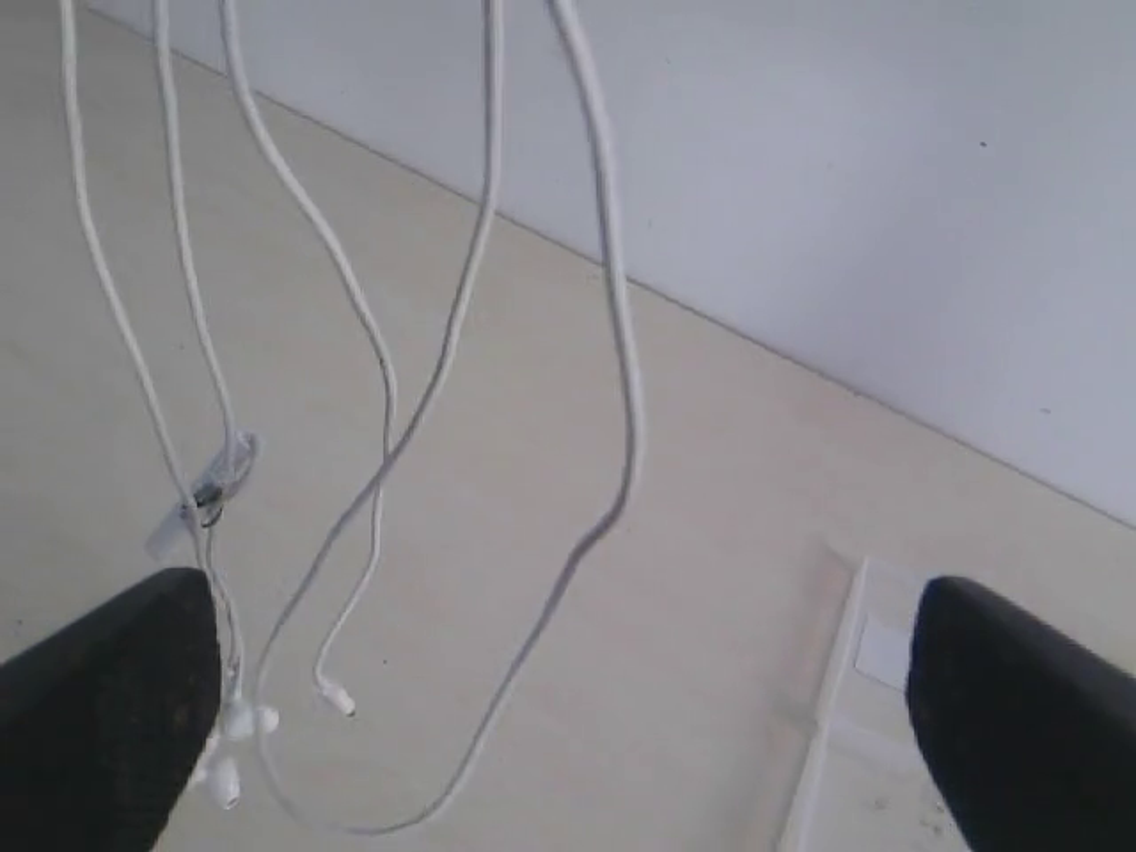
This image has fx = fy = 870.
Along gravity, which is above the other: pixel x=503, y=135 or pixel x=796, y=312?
Pixel x=503, y=135.
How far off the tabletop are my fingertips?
About 24.7 cm.
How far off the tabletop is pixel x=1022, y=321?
About 8.8 cm.
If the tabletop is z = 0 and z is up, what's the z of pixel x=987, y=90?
About 19.1 cm.
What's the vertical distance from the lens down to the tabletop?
About 35.3 cm.
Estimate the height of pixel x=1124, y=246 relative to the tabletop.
About 14.6 cm.
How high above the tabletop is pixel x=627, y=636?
About 0.0 cm.
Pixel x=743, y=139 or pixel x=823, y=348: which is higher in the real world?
Pixel x=743, y=139.
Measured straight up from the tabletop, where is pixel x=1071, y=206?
About 15.4 cm.
